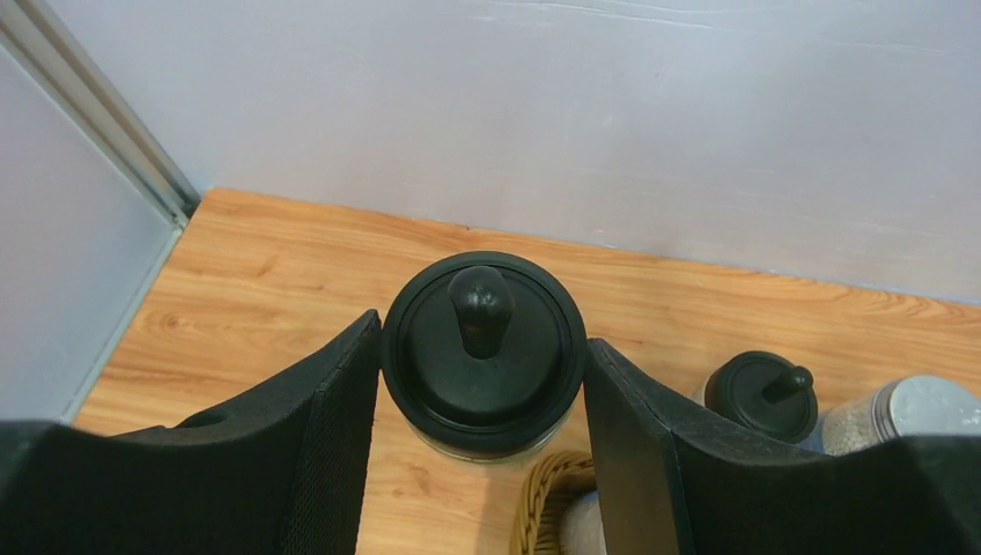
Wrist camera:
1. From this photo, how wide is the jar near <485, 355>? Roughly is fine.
about 5 cm
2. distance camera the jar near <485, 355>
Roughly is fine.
about 12 cm
